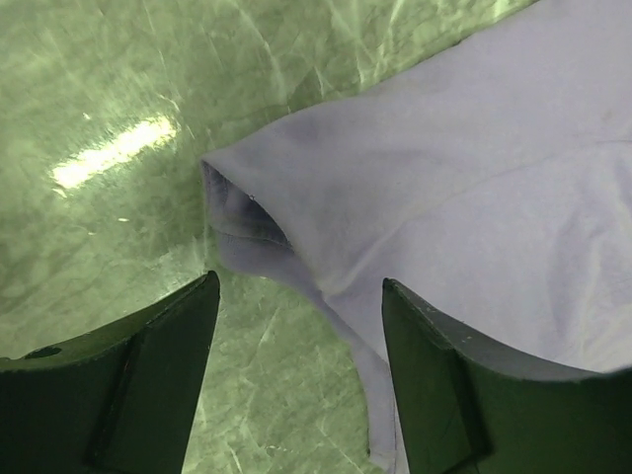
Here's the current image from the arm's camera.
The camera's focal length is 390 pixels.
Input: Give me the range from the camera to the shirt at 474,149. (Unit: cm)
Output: Around 20.8 cm.
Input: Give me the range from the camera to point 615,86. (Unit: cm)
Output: Around 22.0 cm.
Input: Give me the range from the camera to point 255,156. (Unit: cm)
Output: Around 17.2 cm.
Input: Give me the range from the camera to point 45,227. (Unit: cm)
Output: Around 16.6 cm.
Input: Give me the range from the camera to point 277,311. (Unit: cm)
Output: Around 20.6 cm.
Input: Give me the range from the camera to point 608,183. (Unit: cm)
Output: Around 23.9 cm.
